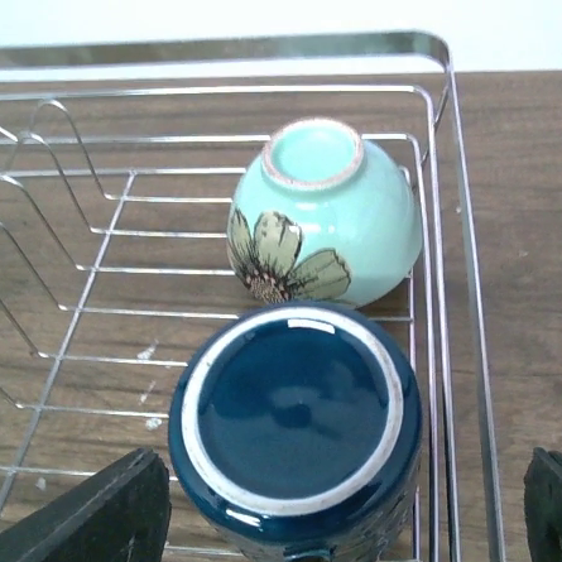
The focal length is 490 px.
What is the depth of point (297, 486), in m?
0.143
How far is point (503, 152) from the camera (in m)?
0.374
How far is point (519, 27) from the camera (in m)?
0.396
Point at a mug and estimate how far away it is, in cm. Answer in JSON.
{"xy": [297, 407], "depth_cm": 15.8}
